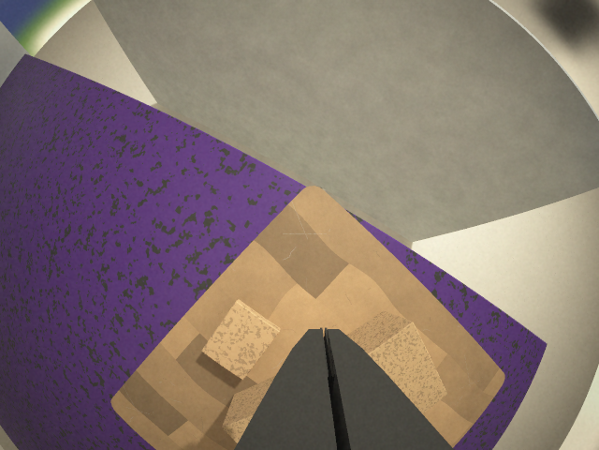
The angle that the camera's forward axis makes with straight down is 11 deg.
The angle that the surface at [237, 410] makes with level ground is 90 deg.
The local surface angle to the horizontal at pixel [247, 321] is 0 deg.
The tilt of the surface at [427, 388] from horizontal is 0 deg.
